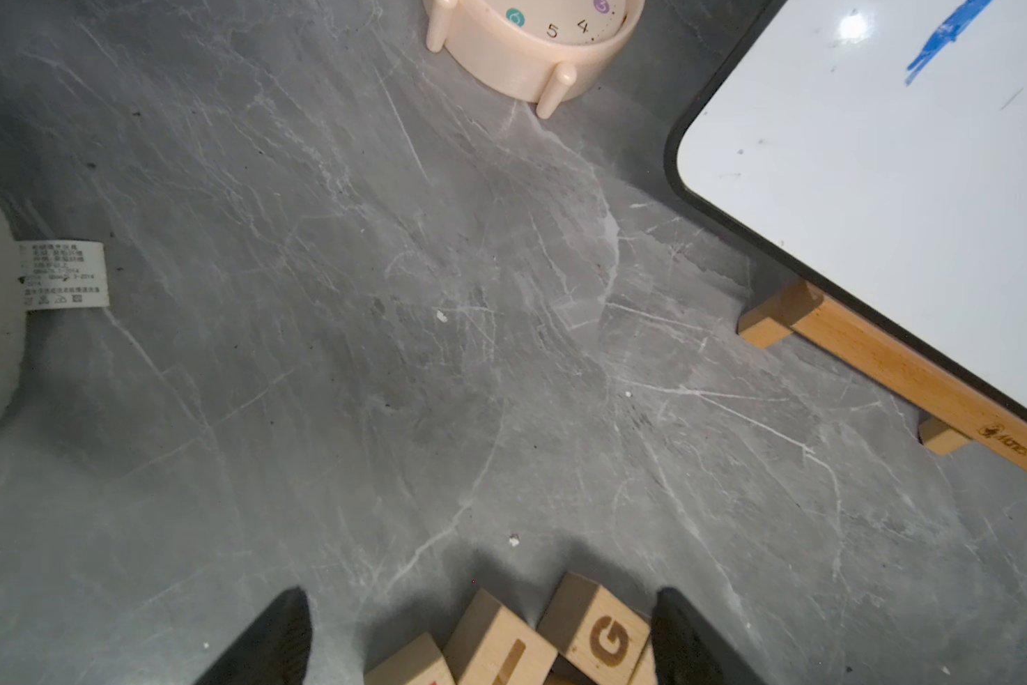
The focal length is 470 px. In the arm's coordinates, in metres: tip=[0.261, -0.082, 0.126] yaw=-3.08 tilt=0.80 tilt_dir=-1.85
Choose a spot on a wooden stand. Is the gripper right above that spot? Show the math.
Wooden stand: at (968, 418)
Where the gripper would land: (401, 547)
Error right in the picture: about 0.296 m
Error up in the picture: about 0.056 m
Picture right, in the arm's axes = (cos(yaw), sin(yaw)) = (cos(-3.08), sin(-3.08)) = (-0.998, -0.062)
Picture up, in the arm's axes = (-sin(yaw), cos(yaw)) = (0.062, -0.998)
Move = error right * picture right + error up * picture up = 0.296 * (-0.998, -0.062) + 0.056 * (0.062, -0.998) = (-0.292, -0.074) m
New position = tip + move = (0.261, -0.082) + (-0.292, -0.074) = (-0.031, -0.156) m
Distance to move = sqrt((-0.292)^2 + (-0.074)^2) = 0.301 m
Lined up (within 0.02 m)? 0.301 >= 0.02, so no
